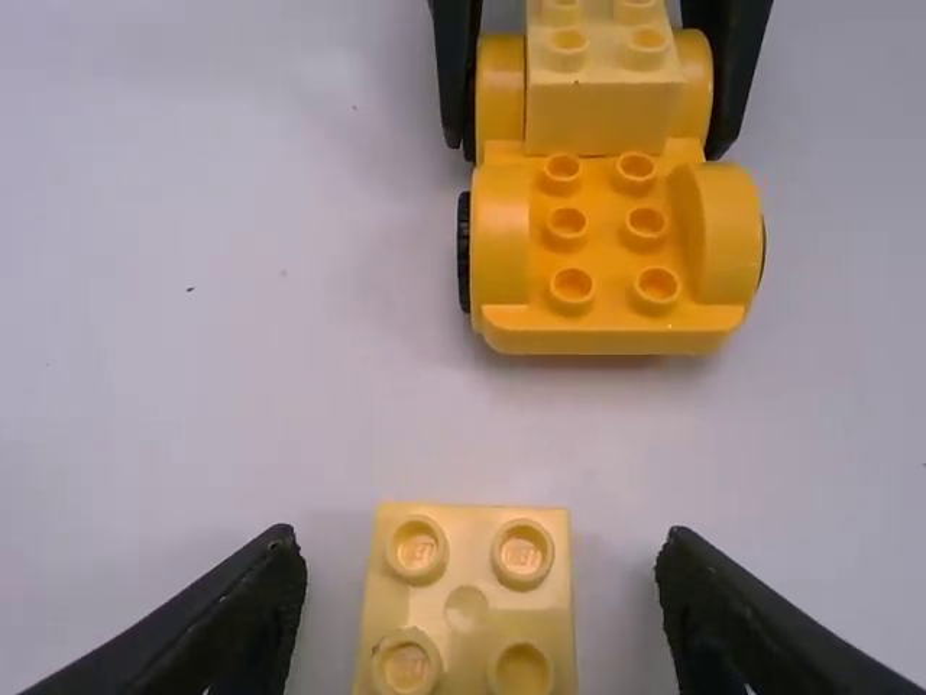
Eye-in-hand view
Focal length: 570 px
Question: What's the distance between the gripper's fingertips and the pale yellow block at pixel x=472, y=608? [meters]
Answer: 0.012

